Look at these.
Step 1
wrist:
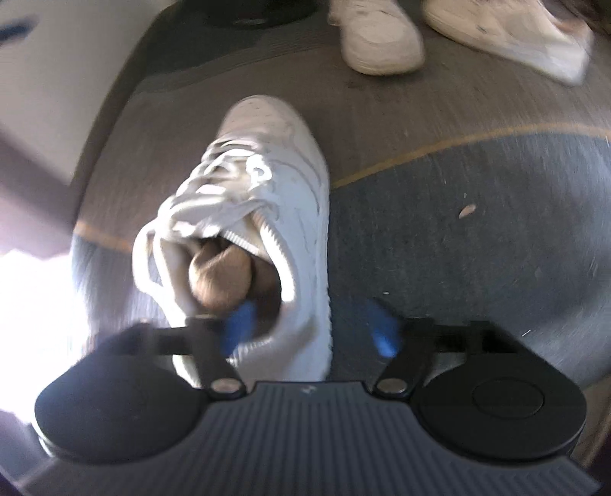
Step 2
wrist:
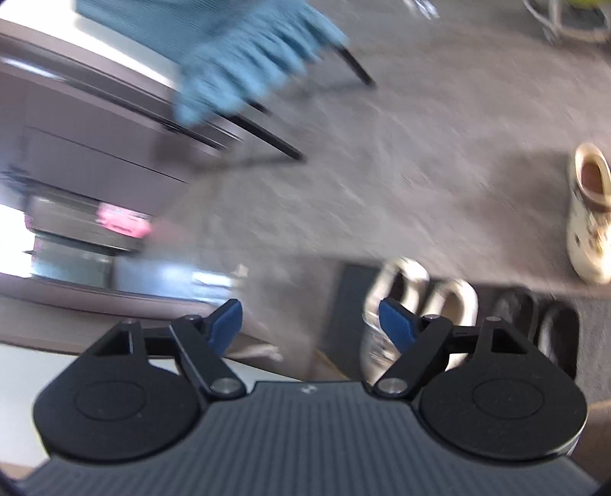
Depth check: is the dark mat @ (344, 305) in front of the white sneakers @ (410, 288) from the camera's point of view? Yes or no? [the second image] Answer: no
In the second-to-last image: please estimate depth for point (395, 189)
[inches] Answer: 10.8 in
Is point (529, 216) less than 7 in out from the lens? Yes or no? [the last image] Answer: no
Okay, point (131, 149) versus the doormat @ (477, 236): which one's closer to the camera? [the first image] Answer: the doormat @ (477, 236)
